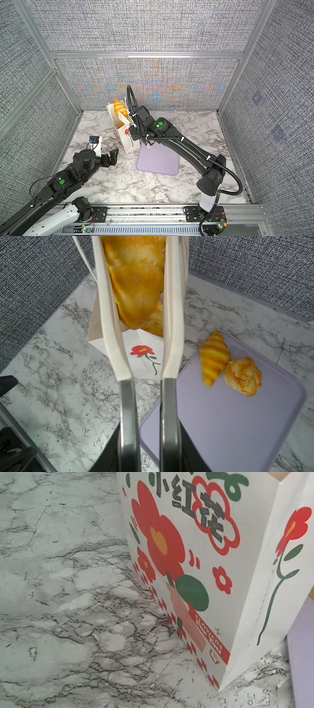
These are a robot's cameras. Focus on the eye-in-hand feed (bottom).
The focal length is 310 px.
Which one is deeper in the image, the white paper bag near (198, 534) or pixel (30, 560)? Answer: Pixel (30, 560)
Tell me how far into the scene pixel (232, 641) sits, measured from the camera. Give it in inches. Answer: Approximately 10.0 in
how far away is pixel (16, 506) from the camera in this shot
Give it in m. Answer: Approximately 0.526 m
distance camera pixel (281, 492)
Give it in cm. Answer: Approximately 14.1 cm
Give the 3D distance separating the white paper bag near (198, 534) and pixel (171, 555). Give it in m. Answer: Approximately 0.065 m
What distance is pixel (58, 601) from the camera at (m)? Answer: Approximately 0.428 m
